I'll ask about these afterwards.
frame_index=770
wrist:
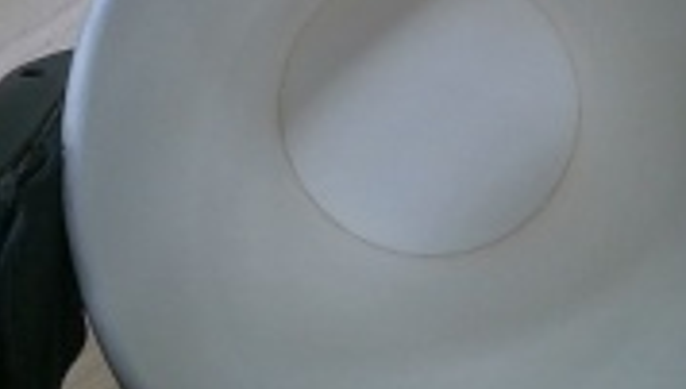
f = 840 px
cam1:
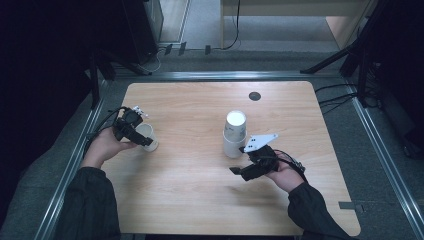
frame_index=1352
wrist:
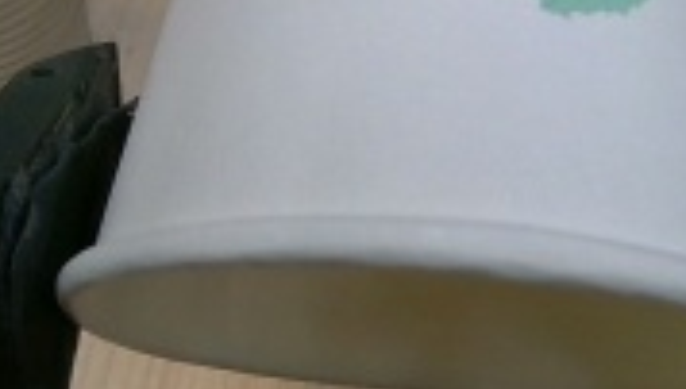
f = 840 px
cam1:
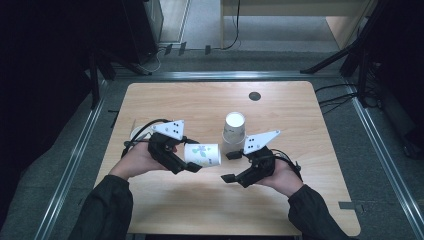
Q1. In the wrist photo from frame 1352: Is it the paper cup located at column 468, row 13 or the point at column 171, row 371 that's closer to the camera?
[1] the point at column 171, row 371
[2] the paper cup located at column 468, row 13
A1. 2

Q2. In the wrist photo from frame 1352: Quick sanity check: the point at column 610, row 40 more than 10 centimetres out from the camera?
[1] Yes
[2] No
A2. 2

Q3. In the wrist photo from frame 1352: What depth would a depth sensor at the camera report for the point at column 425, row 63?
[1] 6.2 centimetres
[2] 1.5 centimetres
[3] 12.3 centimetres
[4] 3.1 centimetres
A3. 1

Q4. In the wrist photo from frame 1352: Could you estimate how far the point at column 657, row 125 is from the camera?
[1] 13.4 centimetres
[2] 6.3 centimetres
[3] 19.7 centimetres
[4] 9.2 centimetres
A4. 2

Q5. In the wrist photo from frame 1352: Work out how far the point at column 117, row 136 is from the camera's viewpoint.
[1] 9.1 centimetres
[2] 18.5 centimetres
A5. 1

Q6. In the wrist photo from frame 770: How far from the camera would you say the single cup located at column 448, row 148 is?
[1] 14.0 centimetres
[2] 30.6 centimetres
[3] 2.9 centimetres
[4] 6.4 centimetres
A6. 1

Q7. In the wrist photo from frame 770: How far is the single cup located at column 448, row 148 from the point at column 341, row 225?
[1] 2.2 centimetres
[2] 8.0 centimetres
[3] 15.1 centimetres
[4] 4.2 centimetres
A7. 1

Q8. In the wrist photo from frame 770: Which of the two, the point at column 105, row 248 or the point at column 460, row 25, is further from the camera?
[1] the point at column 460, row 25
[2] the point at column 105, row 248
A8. 1

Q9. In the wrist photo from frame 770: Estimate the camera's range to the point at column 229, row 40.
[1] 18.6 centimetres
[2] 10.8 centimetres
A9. 2

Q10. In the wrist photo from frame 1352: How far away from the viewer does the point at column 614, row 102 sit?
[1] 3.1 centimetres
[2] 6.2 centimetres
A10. 2

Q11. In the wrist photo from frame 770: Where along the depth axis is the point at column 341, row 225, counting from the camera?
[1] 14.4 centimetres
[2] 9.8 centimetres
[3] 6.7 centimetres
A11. 1

